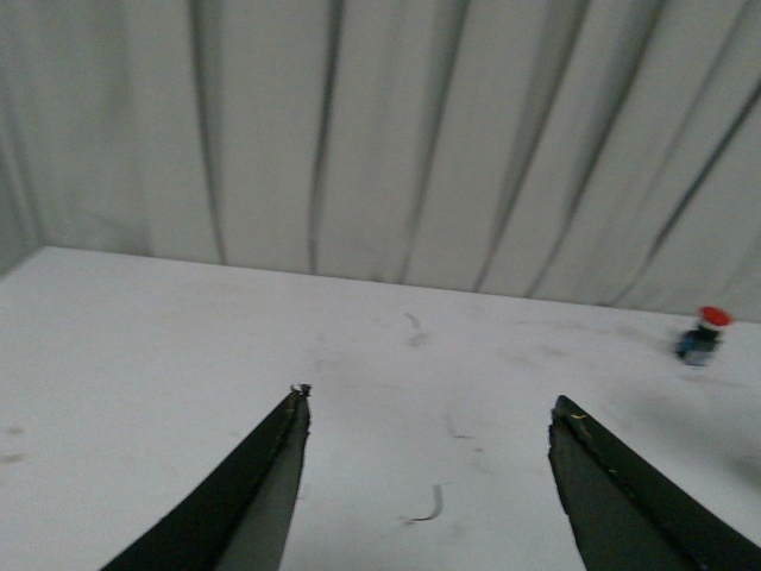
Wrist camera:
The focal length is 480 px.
Measure the red button at [704, 334] for me, longest side. In inches, please. Roughly is fine. Format: JSON
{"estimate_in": 3}

